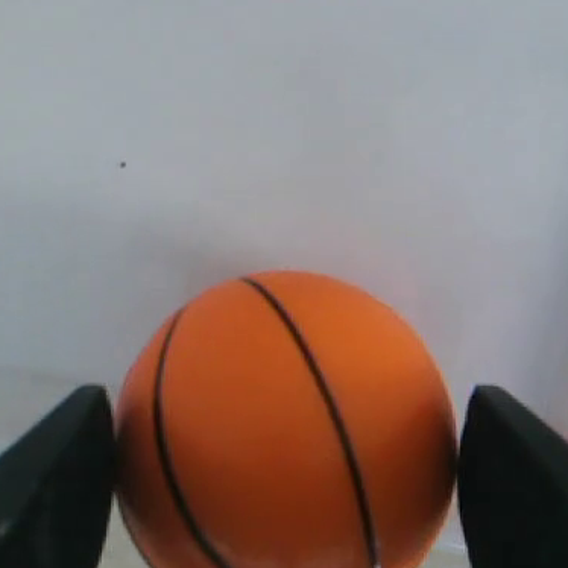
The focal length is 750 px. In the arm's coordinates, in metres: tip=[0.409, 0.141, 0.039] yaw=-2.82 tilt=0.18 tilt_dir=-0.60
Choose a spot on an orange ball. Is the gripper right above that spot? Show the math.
Orange ball: at (287, 424)
Going straight down, the gripper lands at: (290, 441)
Error right in the picture ≈ 0.001 m
Error up in the picture ≈ 0.010 m
Picture right, in the arm's axes = (cos(yaw), sin(yaw)) = (cos(-2.82), sin(-2.82)) = (-0.949, -0.316)
Picture up, in the arm's axes = (-sin(yaw), cos(yaw)) = (0.316, -0.949)
Move = error right × picture right + error up × picture up = 0.001 × (-0.949, -0.316) + 0.010 × (0.316, -0.949) = (0.002, -0.010) m
Goal = tip + move = (0.409, 0.141) + (0.002, -0.010) = (0.411, 0.131) m
Distance to move = √(0.002² + (-0.010)²) = 0.010 m
Lined up (within 0.02 m)? 0.010 < 0.02, so yes
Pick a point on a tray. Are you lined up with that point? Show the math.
Tray: at (85, 117)
Going straight down, the gripper lands at: (290, 441)
Error right in the picture ≈ -0.047 m
Error up in the picture ≈ 0.048 m
Picture right, in the arm's axes = (cos(yaw), sin(yaw)) = (cos(-2.82), sin(-2.82)) = (-0.949, -0.316)
Picture up, in the arm's axes = (-sin(yaw), cos(yaw)) = (0.316, -0.949)
Move = error right × picture right + error up × picture up = -0.047 × (-0.949, -0.316) + 0.048 × (0.316, -0.949) = (0.060, -0.031) m
Goal = tip + move = (0.409, 0.141) + (0.060, -0.031) = (0.469, 0.110) m
Distance to move = √(0.060² + (-0.031)²) = 0.068 m
Lined up (within 0.02 m)? 0.068 ≥ 0.02, so no
